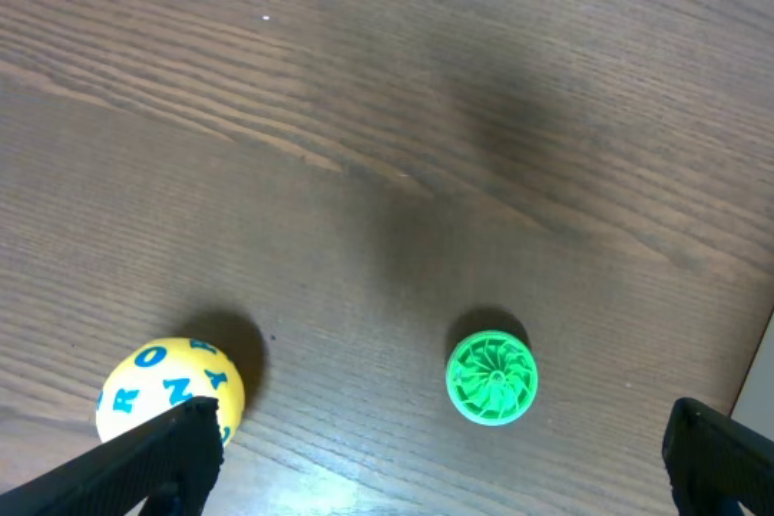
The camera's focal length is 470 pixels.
**How wide do my fingers need to spread to hold the green disc located at (x=492, y=371) in cm?**
about 5.0 centimeters

**closer one? the yellow ball located at (x=177, y=370) / the green disc located at (x=492, y=371)**
the yellow ball

